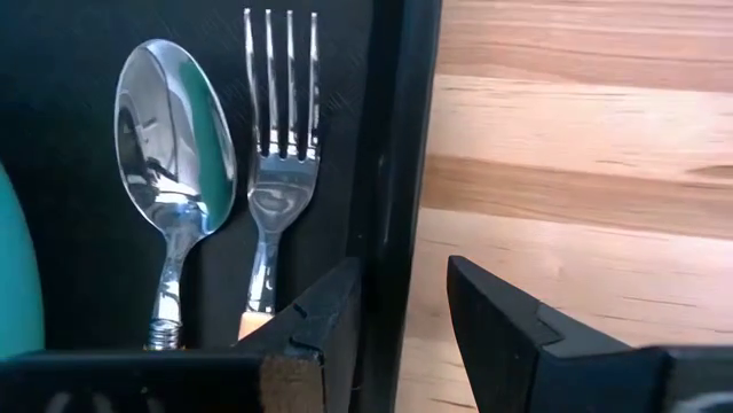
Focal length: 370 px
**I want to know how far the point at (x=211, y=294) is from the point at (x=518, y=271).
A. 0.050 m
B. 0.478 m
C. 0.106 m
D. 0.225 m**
C. 0.106 m

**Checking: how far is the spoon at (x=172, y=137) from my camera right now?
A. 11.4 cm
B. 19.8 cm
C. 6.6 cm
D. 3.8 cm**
A. 11.4 cm

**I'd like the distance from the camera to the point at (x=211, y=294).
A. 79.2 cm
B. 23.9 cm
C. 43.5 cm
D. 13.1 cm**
D. 13.1 cm

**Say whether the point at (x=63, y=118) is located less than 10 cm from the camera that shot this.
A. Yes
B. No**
B. No

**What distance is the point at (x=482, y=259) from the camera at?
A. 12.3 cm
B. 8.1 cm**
A. 12.3 cm

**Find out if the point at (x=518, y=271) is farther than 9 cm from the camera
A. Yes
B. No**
A. Yes

